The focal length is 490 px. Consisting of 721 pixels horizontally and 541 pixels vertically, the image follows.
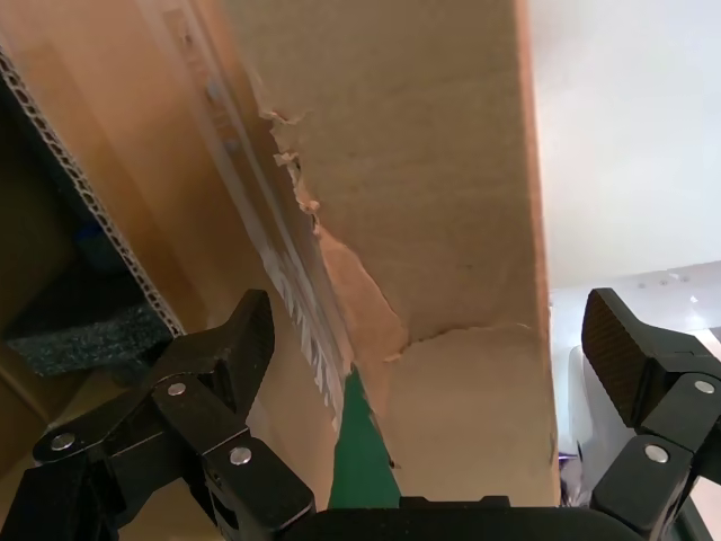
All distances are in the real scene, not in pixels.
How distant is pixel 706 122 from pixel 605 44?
94mm

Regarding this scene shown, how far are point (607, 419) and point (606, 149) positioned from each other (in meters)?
0.59

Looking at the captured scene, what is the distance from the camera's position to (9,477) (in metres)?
0.40

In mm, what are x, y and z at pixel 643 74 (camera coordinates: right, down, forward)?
(190, -131, 317)

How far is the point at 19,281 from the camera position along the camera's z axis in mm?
438

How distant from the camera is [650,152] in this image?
0.34m

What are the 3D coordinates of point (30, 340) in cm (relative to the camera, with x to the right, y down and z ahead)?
(-26.0, 5.6, 40.0)

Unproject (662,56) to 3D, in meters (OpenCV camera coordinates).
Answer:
(0.198, -0.140, 0.309)

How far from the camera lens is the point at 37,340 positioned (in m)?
0.40

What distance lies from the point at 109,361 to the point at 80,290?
0.256ft

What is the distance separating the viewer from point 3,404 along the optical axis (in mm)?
408

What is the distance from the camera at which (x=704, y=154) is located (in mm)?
338

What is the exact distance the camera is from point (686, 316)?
2.824 feet

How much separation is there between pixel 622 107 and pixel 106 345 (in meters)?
0.42

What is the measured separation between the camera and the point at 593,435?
2.749 ft

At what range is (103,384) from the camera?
18.44 inches
